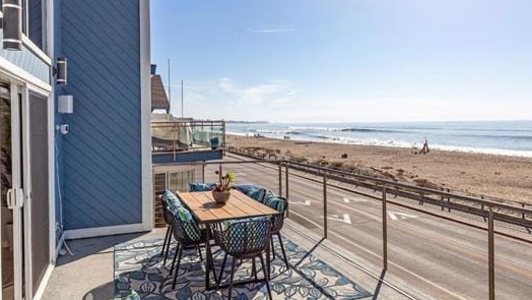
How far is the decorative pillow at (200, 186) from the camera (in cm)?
488.3
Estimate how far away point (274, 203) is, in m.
3.963
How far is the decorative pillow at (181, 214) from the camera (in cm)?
350.1
